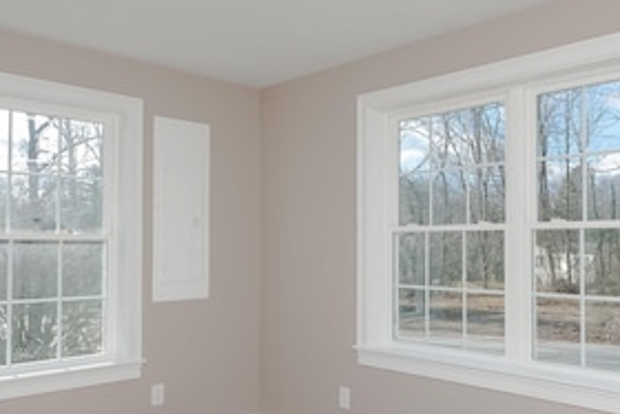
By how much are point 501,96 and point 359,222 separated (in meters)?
1.15

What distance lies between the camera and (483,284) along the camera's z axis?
3258 millimetres

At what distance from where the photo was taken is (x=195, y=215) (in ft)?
13.8

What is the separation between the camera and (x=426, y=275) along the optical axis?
142 inches

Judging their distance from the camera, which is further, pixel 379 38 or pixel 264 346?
pixel 264 346

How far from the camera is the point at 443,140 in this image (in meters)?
3.58

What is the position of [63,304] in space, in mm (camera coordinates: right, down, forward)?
(-1453, 597, 3736)

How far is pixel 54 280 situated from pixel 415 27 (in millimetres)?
2525

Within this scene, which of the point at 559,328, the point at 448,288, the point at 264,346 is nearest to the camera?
the point at 559,328

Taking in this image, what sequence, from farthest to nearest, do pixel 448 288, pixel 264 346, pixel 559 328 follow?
pixel 264 346, pixel 448 288, pixel 559 328

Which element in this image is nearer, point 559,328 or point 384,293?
point 559,328

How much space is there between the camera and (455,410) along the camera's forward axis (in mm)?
3159

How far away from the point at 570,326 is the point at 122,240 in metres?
2.69

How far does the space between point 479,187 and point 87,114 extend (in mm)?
2387

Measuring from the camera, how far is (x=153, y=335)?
396cm

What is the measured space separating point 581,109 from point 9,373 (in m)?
3.33

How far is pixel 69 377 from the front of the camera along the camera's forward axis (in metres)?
3.58

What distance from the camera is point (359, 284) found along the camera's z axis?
3.78 meters

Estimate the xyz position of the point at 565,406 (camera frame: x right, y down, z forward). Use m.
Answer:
(1.20, 0.94, 2.68)

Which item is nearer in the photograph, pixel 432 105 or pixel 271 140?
pixel 432 105

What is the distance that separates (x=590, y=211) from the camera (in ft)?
9.25

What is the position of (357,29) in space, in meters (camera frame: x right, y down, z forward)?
(0.27, -0.94, 3.40)

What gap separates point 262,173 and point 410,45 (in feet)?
5.00
